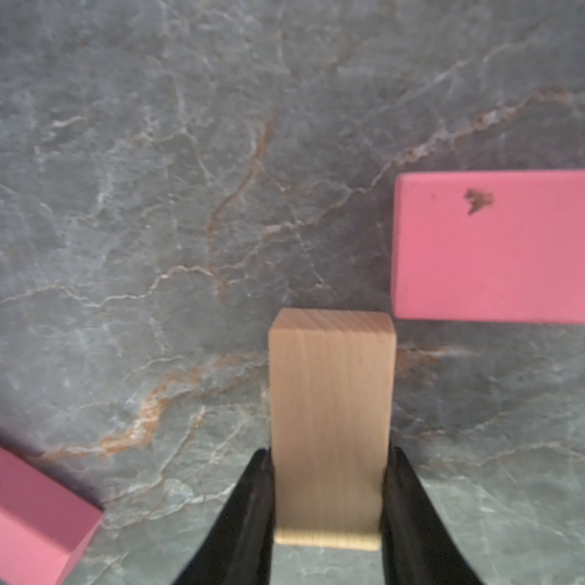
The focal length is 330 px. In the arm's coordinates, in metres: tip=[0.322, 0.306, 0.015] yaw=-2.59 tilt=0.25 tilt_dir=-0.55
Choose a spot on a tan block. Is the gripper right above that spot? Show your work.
Tan block: pixel (332, 384)
Going straight down, the gripper lands at: (323, 473)
Offset right in the image: about 0.003 m
Offset up in the image: about 0.032 m
Image right, in the arm's axes = (cos(yaw), sin(yaw)) = (cos(-2.59), sin(-2.59)) = (-0.852, -0.524)
Image up, in the arm's axes = (-sin(yaw), cos(yaw)) = (0.524, -0.852)
Move = offset right * image right + offset up * image up = 0.003 * (-0.852, -0.524) + 0.032 * (0.524, -0.852) = (0.014, -0.029) m
New position = tip + move = (0.322, 0.306) + (0.014, -0.029) = (0.336, 0.277) m
Length of the move = sqrt(0.014^2 + (-0.029)^2) = 0.032 m
Lined up (within 0.02 m)? 0.032 >= 0.02, so no
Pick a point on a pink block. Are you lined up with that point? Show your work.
Pink block: pixel (562, 247)
Going straight down, the gripper lands at: (323, 473)
Offset right in the image: about 0.049 m
Offset up in the image: about 0.063 m
Image right, in the arm's axes = (cos(yaw), sin(yaw)) = (cos(-2.59), sin(-2.59)) = (-0.852, -0.524)
Image up, in the arm's axes = (-sin(yaw), cos(yaw)) = (0.524, -0.852)
Move = offset right * image right + offset up * image up = 0.049 * (-0.852, -0.524) + 0.063 * (0.524, -0.852) = (-0.009, -0.079) m
New position = tip + move = (0.322, 0.306) + (-0.009, -0.079) = (0.313, 0.227) m
Length of the move = sqrt((-0.009)^2 + (-0.079)^2) = 0.080 m
Lined up (within 0.02 m)? 0.080 >= 0.02, so no
